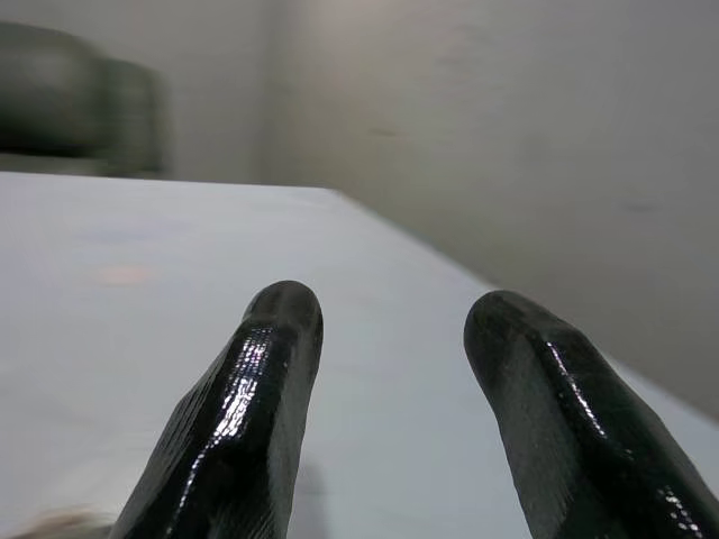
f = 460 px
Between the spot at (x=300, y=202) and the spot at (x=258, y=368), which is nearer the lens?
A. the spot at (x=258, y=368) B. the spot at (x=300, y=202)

A.

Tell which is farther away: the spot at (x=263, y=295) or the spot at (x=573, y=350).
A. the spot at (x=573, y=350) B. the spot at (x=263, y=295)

B.

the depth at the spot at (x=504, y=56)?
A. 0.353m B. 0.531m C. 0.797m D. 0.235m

C.

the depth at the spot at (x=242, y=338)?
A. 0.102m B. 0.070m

B.

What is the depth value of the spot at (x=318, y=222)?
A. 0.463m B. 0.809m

B.

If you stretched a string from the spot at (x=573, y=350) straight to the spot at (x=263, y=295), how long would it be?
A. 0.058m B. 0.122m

A.

